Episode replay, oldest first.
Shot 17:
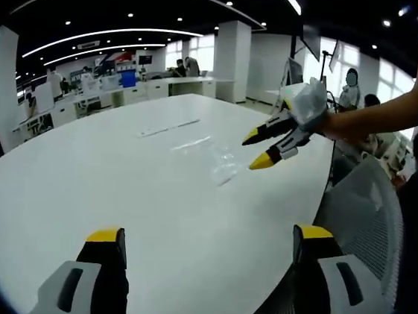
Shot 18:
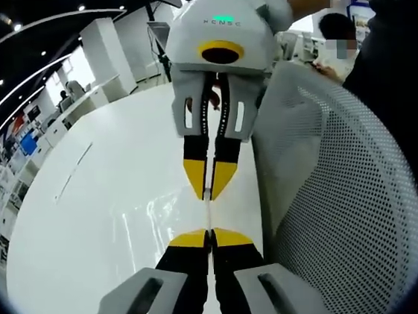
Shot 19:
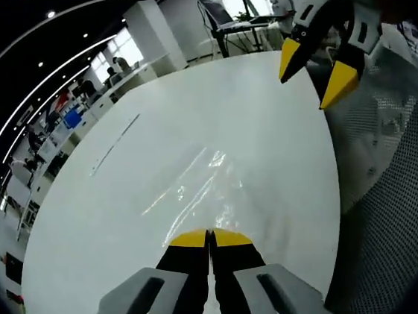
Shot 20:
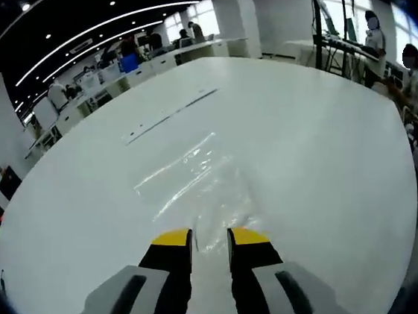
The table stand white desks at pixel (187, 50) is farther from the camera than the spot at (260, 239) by two hundred twelve centimetres.
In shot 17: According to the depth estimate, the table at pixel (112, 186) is thirty-two centimetres from the camera.
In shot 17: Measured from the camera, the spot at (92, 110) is three hundred eighteen centimetres away.
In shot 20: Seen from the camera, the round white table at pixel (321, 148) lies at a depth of twenty-one centimetres.
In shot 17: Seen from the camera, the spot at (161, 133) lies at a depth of fifty-eight centimetres.
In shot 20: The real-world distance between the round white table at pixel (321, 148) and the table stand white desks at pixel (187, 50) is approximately two hundred seventy-three centimetres.
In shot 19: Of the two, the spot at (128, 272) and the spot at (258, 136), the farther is the spot at (258, 136).
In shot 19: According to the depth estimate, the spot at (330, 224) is fourteen centimetres from the camera.
